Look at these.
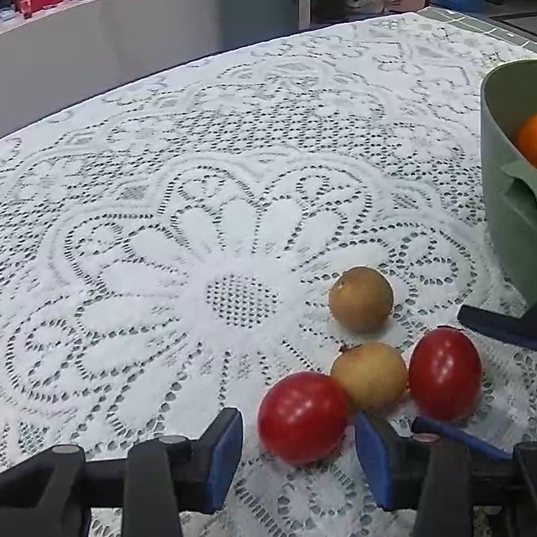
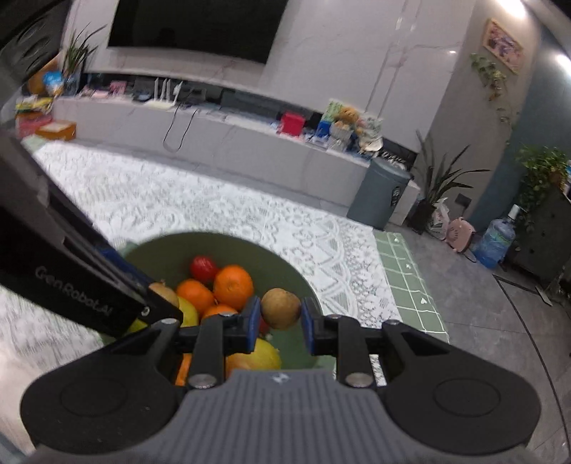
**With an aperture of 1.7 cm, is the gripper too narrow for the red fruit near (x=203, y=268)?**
yep

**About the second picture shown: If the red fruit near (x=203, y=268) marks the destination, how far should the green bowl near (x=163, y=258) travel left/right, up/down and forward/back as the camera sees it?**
right: 4.0 cm, down: 1.0 cm, forward: 1.4 cm

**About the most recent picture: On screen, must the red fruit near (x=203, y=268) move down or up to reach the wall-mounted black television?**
up

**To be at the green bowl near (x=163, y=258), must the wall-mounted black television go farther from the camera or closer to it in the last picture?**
closer

